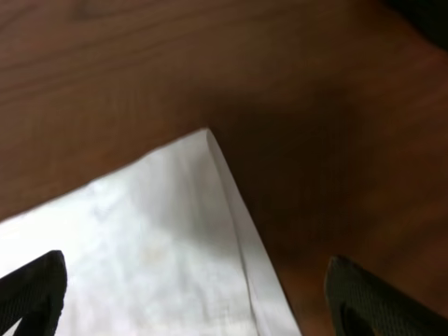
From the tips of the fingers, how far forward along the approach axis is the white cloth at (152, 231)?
0.08 m from the fingertips.
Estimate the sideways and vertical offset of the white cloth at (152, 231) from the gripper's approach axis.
Go 0.03 m to the left and 0.04 m down.
